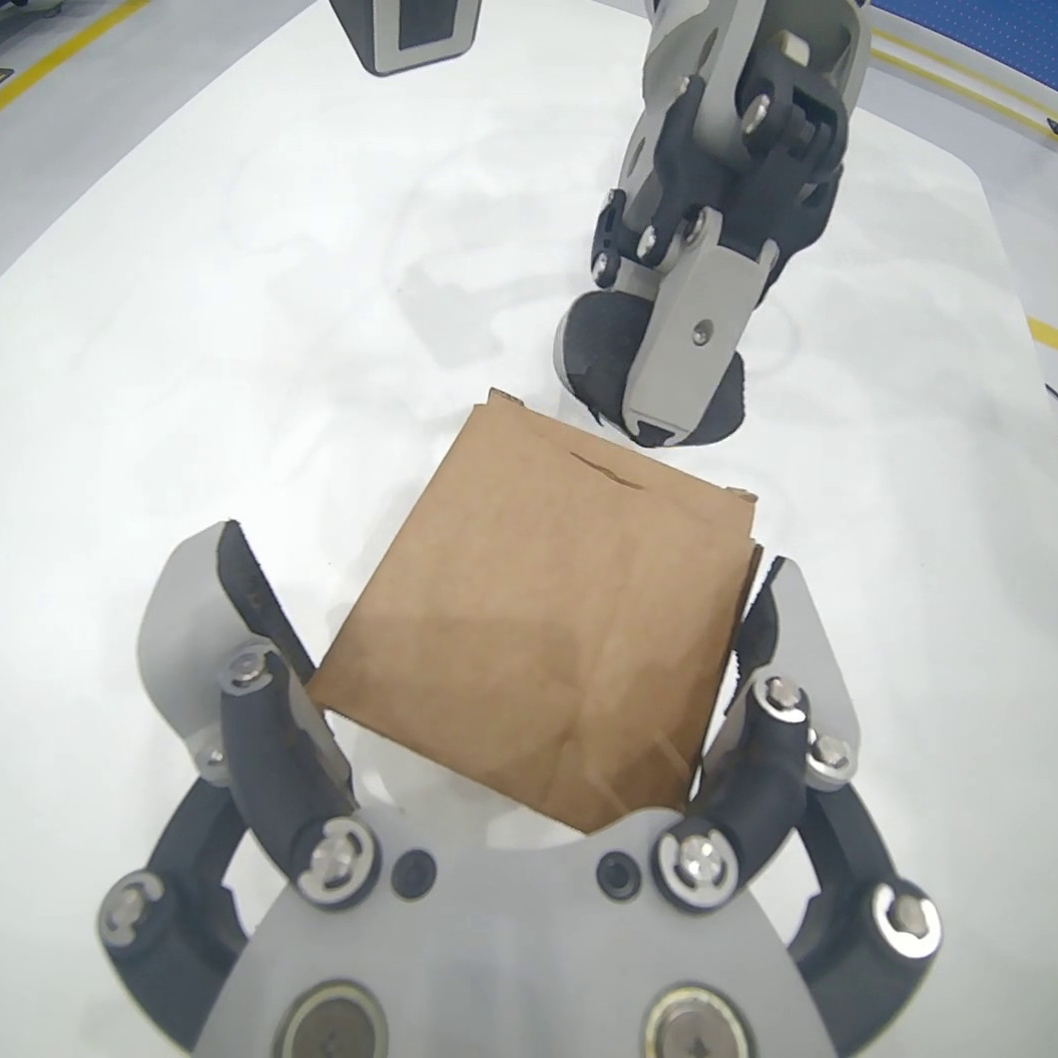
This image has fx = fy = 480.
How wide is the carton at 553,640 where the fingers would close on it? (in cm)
About 8.0 cm across.
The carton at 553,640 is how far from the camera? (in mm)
Roughly 103 mm from the viewpoint.
